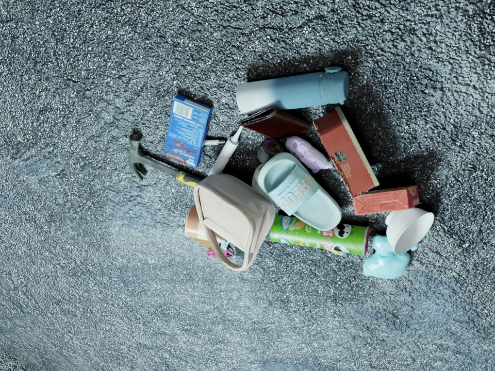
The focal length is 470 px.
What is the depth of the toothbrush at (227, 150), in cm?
108.2
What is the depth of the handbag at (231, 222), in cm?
111.4
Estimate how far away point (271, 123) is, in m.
0.954
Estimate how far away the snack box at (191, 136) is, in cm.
107.3
